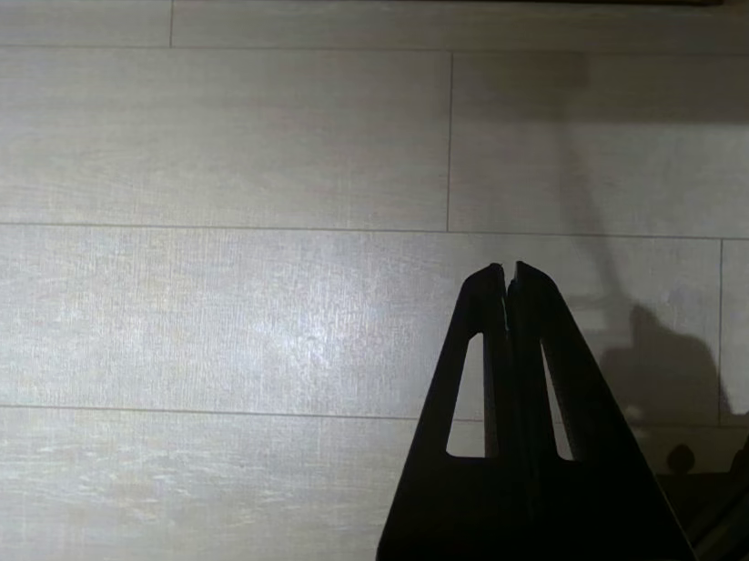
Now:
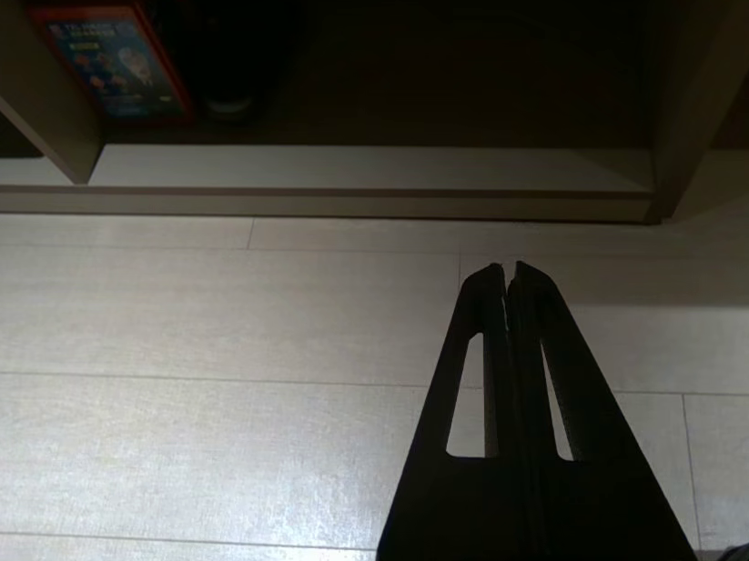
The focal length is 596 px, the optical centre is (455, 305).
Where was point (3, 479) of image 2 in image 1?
out of view
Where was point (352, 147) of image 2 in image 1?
out of view
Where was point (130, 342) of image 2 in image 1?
[44, 179]
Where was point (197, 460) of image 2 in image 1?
[153, 323]
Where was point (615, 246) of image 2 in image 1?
[658, 38]
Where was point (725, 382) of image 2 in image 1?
out of view
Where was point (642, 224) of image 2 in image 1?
[697, 3]
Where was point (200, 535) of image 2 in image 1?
[170, 404]
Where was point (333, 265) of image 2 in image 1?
[286, 68]
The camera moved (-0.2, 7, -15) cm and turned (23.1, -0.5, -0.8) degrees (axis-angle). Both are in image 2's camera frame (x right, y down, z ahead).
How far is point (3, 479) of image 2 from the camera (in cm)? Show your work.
In image 1: out of view, so can't triangulate
Estimated depth ≈ 72.5 cm
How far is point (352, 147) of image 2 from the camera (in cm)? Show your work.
In image 1: out of view, so can't triangulate
Estimated depth ≈ 82.2 cm
